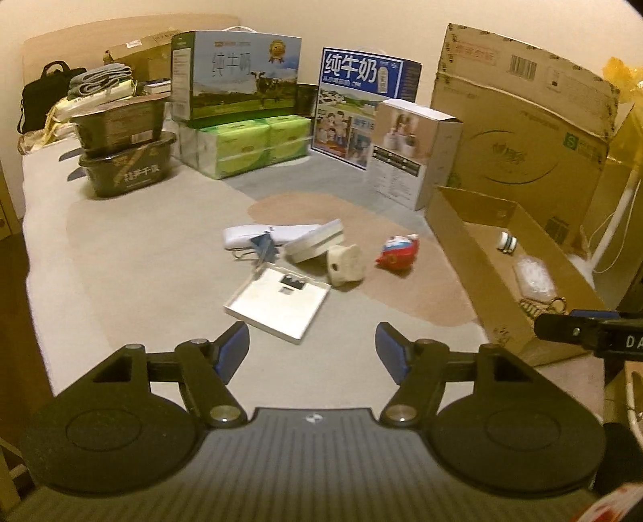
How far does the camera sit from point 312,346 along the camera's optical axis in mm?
283

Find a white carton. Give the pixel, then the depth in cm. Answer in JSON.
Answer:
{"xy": [416, 152], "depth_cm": 49.5}

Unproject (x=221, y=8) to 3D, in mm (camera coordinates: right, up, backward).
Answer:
(-564, 1514, -1312)

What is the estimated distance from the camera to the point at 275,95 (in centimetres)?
61.4

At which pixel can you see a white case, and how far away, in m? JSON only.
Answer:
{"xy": [316, 240], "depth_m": 0.341}

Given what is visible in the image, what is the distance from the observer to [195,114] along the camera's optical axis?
1.651ft

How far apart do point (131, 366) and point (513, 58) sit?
68.8 centimetres

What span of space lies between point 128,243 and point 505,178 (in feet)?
2.24

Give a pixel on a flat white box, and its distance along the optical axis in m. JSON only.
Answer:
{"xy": [279, 301], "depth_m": 0.324}

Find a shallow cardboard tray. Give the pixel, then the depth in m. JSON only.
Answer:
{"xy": [454, 229], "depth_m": 0.413}

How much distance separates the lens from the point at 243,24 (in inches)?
57.42

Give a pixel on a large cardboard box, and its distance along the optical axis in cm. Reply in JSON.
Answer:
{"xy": [518, 124], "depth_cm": 44.2}

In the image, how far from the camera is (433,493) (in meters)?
0.04

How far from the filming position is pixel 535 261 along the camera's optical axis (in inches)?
16.02

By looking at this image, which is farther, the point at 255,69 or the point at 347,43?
the point at 347,43

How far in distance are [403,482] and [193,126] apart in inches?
24.15

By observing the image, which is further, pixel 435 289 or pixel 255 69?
pixel 255 69

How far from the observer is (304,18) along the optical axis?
1.22m

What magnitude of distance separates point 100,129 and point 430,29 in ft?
3.97

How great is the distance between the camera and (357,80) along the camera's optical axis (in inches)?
23.17

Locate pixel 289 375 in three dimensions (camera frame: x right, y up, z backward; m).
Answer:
(-0.021, -0.109, -0.255)

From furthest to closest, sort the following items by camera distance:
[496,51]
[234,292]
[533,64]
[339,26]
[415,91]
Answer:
[339,26], [415,91], [496,51], [533,64], [234,292]

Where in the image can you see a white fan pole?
(615, 217)
